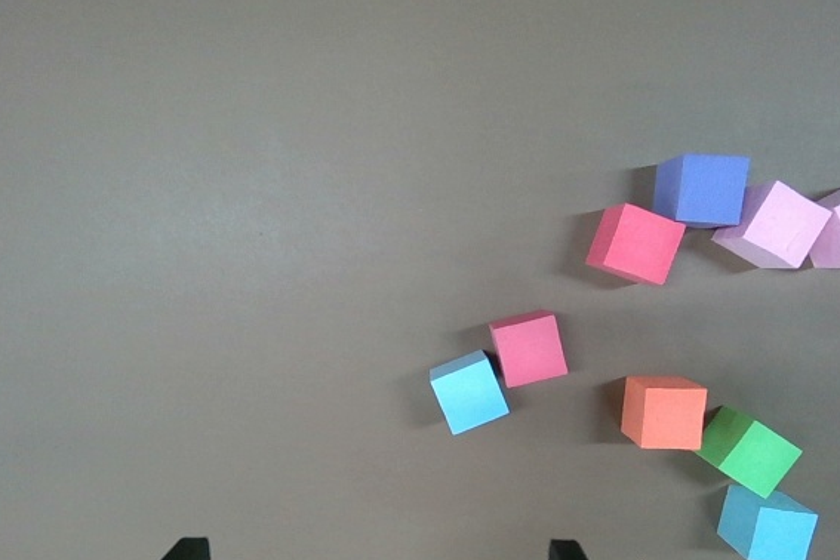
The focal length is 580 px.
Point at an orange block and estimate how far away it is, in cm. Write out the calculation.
Location: (662, 415)
Edges: (660, 448), (667, 377)
Size in pixels = √((667 - 660)² + (448 - 377)²) = 71 px
Actual size ≈ 7.2 cm
Depth = focal length · actual size / size in pixels = 580 · 7.2 / 71 = 58.8 cm
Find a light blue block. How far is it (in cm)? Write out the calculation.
Location: (464, 382)
Edges: (455, 361), (481, 424)
Size in pixels = √((481 - 455)² + (424 - 361)²) = 68 px
Actual size ≈ 6.7 cm
Depth = focal length · actual size / size in pixels = 580 · 6.7 / 68 = 57.1 cm
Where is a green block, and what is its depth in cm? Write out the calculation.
Location: (741, 446)
Edges: (729, 476), (764, 425)
Size in pixels = √((764 - 729)² + (476 - 425)²) = 62 px
Actual size ≈ 6.1 cm
Depth = focal length · actual size / size in pixels = 580 · 6.1 / 62 = 57.1 cm
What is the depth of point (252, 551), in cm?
65.5
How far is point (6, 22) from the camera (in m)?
0.568
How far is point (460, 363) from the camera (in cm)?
57.9
